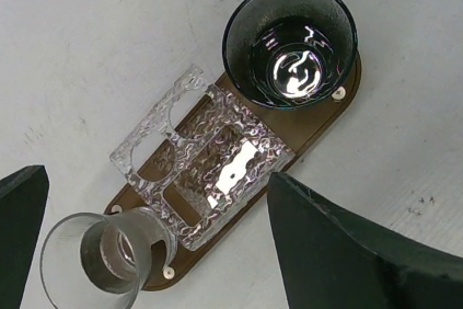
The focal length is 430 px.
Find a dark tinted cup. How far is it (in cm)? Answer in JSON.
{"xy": [289, 39], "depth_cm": 32.4}
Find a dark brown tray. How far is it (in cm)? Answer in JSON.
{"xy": [299, 127], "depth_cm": 37.3}
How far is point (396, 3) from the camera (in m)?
0.372
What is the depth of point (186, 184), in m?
0.321
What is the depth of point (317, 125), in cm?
36.8
